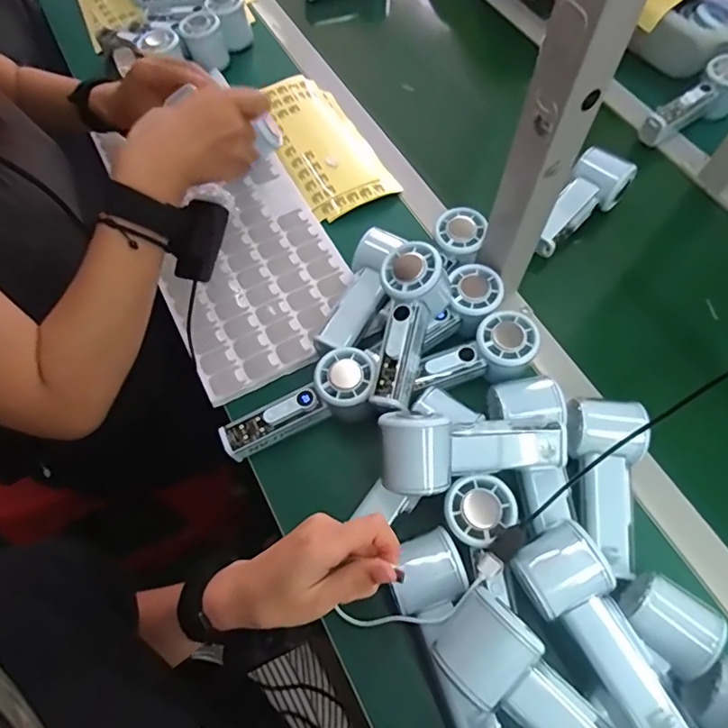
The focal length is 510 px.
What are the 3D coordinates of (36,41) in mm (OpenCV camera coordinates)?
(-631, -620, 985)

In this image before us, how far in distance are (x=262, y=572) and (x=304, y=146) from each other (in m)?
0.540

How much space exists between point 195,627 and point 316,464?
195 millimetres

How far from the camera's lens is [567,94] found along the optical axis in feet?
1.132

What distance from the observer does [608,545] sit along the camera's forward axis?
42.5cm

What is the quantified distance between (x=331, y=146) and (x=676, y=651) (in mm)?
636

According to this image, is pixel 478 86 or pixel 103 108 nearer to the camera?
pixel 103 108

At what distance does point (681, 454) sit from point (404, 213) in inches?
23.34

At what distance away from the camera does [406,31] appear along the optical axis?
987 mm

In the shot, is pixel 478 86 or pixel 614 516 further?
pixel 478 86

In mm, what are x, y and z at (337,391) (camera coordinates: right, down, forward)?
(-24, 25, 462)

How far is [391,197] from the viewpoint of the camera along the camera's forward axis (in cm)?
63.5

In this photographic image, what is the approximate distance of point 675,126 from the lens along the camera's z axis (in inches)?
26.50

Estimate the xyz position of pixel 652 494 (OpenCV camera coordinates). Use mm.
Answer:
(250, 113, 443)

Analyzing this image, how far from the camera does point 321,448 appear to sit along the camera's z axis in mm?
511

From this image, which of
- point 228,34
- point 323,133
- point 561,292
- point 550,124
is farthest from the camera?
point 561,292

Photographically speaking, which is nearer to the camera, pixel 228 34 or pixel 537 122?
pixel 537 122

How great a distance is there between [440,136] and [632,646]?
3.416 feet

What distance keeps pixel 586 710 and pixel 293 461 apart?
0.305 metres

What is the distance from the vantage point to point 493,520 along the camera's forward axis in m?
0.407

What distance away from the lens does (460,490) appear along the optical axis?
0.418m

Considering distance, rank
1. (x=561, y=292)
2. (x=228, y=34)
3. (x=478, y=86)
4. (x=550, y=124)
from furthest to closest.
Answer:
(x=478, y=86) → (x=561, y=292) → (x=228, y=34) → (x=550, y=124)

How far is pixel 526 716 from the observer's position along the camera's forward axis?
337 millimetres
